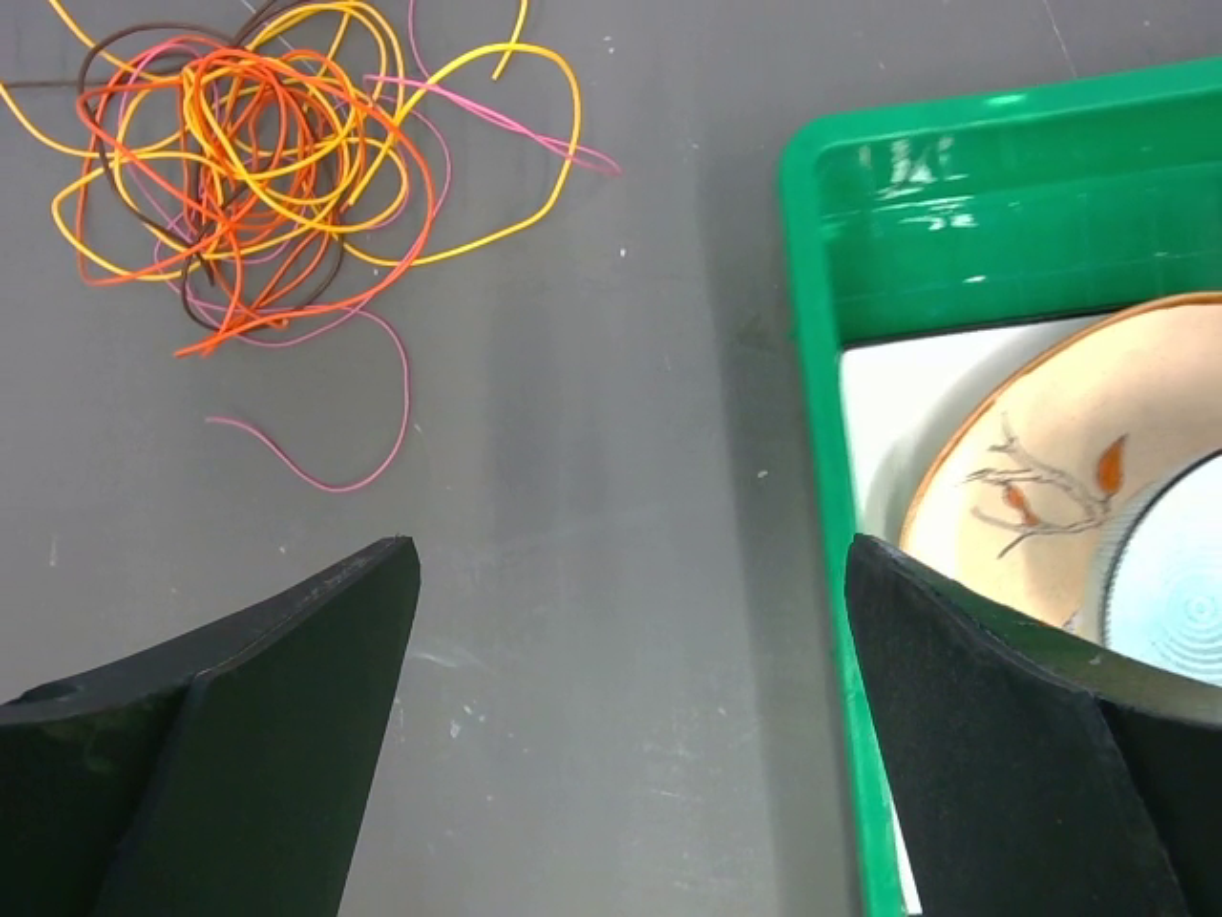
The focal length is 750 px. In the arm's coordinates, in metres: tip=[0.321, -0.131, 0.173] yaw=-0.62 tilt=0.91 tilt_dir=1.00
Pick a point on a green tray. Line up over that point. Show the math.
Green tray: pixel (1051, 201)
Where the gripper would land: (654, 522)
Gap right in the image ≈ 0.156 m
Gap up in the image ≈ 0.125 m
Image right, in the arm's axes = (cos(yaw), sin(yaw)) = (cos(-0.62), sin(-0.62)) = (0.814, -0.581)
Image up, in the arm's axes = (-sin(yaw), cos(yaw)) = (0.581, 0.814)
Move = gap right · image right + gap up · image up = 0.156 · (0.814, -0.581) + 0.125 · (0.581, 0.814) = (0.200, 0.011) m
Target = tip + move = (0.321, -0.131) + (0.200, 0.011) = (0.521, -0.120) m
Length of the move = √(0.200² + 0.011²) = 0.200 m
Lined up before moving (within 0.02 m)? 0.200 ≥ 0.02, so no
